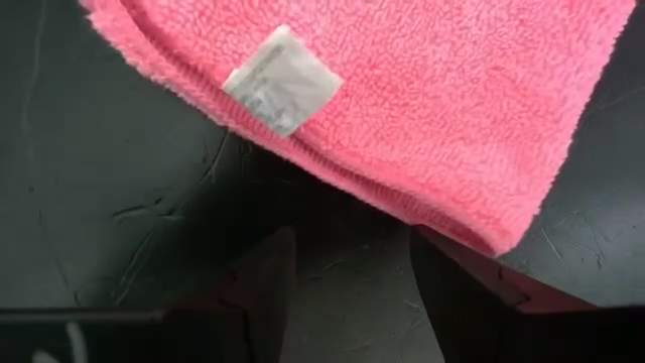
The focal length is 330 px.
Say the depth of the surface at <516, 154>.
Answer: roughly 11.2cm
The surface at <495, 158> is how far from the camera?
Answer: roughly 11.1cm
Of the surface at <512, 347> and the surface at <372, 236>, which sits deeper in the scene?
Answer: the surface at <372, 236>
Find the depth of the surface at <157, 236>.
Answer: roughly 10.2cm
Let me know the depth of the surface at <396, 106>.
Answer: roughly 9.9cm
